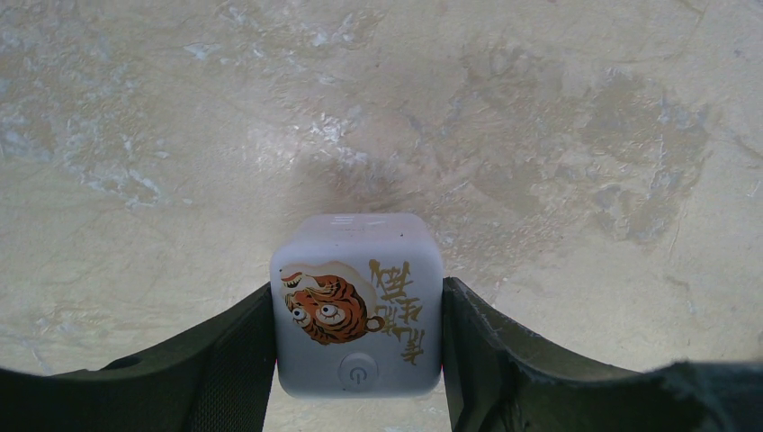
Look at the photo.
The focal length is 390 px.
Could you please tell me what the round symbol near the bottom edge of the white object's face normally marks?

It is a power symbol, which normally marks a button for turning a device on or off.

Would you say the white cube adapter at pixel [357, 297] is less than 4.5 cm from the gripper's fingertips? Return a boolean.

True

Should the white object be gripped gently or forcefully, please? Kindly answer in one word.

Gently

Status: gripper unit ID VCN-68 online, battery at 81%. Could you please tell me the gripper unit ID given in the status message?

The gripper unit ID is VCN-68.

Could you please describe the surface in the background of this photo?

It is a beige, slightly glossy surface with uneven, worn-looking patches.

